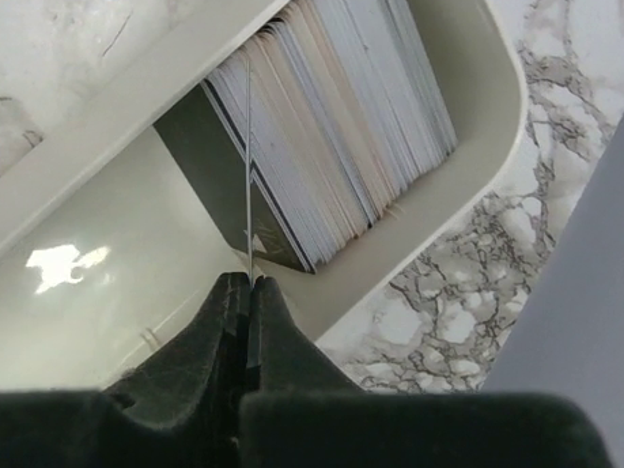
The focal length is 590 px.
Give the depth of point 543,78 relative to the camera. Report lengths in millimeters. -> 315 millimeters
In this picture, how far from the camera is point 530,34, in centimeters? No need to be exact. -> 30 centimeters
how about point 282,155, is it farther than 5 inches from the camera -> yes
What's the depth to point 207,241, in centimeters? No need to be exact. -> 26 centimeters
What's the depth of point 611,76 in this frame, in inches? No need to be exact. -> 13 inches
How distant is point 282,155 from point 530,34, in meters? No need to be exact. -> 0.17 meters
